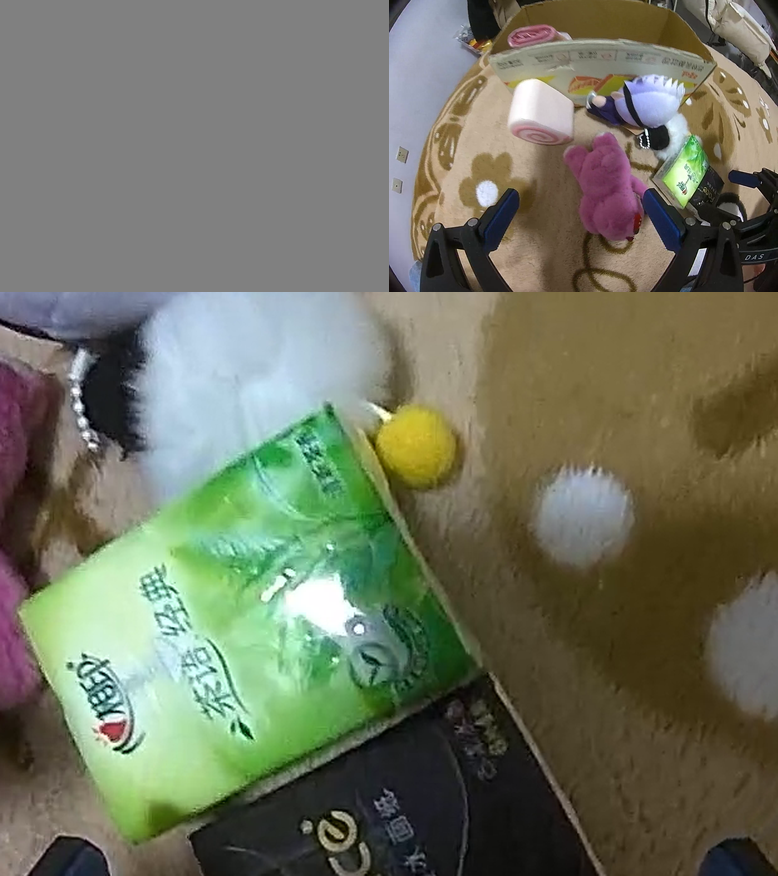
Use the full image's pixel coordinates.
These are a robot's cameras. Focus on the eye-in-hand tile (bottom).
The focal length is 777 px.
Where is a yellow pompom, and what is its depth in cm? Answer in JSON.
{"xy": [417, 443], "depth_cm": 14.7}
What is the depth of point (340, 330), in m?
0.139
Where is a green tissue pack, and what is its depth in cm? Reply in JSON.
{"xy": [258, 629], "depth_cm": 12.7}
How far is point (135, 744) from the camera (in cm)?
13.2
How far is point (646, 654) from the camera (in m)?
0.143
